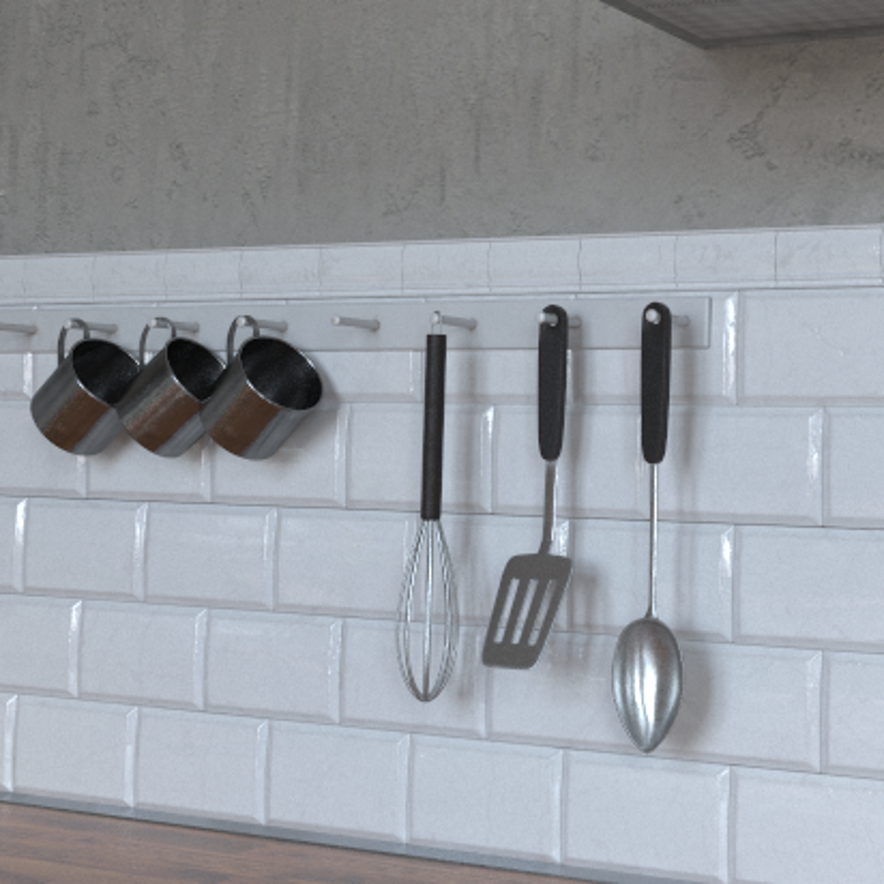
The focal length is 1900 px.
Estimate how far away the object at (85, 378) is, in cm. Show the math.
Endpoints: (110, 326), (58, 447)
True size ≈ 15.4 cm
Size in pixels = sqrt((110 - 58)^2 + (447 - 326)^2) = 132 px
Distance = focal length * true size / size in pixels = 1900 * 15.4 / 132 = 221.7 cm
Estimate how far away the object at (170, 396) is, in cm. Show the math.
Endpoints: (189, 327), (149, 451)
True size ≈ 14.9 cm
Size in pixels = sqrt((189 - 149)^2 + (451 - 327)^2) = 130 px
Distance = focal length * true size / size in pixels = 1900 * 14.9 / 130 = 217.8 cm
